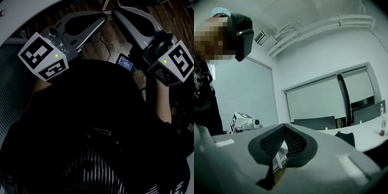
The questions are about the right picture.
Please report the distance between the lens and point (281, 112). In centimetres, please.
134.2 centimetres
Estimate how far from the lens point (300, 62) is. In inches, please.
51.2 inches
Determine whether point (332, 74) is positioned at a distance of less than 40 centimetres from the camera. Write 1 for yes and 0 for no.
0
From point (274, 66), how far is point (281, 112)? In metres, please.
1.327 metres
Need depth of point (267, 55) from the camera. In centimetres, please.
137.5 centimetres
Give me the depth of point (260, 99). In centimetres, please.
97.8 centimetres
